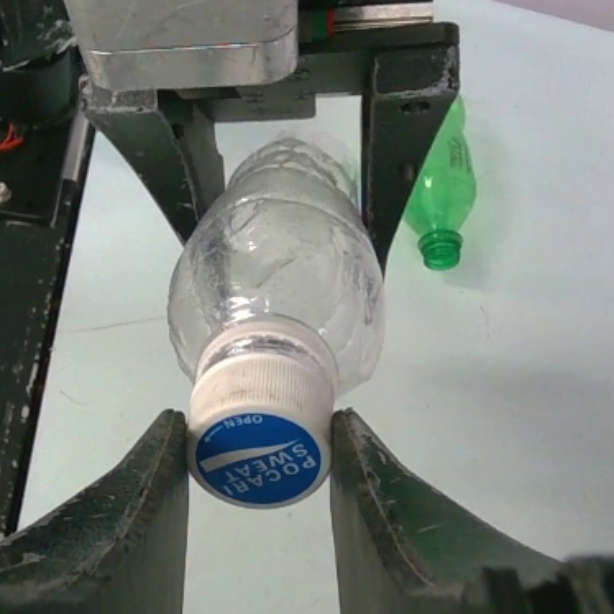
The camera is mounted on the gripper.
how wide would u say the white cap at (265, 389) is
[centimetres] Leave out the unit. 2.6
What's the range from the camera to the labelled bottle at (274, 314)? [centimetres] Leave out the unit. 16.1
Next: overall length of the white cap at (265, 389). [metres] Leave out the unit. 0.039
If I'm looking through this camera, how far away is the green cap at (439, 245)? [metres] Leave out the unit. 0.508
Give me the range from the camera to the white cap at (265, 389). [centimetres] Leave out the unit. 13.1
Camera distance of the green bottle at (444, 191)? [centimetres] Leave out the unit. 51.2
